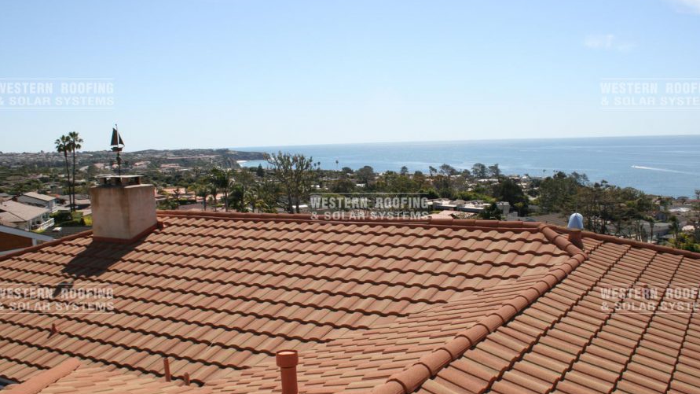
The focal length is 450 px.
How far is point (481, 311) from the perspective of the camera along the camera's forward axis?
15.3 feet

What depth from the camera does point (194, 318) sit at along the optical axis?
631cm

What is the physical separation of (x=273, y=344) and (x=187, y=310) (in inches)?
70.7

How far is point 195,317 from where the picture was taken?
6350mm

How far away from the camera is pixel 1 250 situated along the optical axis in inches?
614

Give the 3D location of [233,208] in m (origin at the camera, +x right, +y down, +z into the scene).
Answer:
(-13.90, 1.44, 54.05)

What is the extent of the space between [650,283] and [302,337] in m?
4.99

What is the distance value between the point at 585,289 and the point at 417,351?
2938 mm

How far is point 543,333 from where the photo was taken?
4273 mm

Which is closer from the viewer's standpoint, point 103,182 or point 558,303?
point 558,303

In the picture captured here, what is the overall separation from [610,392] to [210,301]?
5.17 m

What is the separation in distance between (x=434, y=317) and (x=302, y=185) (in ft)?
195

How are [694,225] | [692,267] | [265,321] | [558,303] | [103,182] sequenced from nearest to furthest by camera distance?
[558,303] → [265,321] → [692,267] → [103,182] → [694,225]

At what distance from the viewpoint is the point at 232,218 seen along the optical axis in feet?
32.0

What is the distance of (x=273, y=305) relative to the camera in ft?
20.5

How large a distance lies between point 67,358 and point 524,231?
6.89 metres

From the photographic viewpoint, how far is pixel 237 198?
5217cm

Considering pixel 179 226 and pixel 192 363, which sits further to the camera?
pixel 179 226

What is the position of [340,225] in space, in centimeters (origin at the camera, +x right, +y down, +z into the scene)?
(-18, 54, 851)

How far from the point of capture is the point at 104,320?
6.77 m

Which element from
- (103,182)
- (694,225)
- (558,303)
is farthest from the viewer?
(694,225)

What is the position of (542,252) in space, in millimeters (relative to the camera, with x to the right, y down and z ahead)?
(2794, 813, 6535)

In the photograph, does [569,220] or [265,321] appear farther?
[569,220]
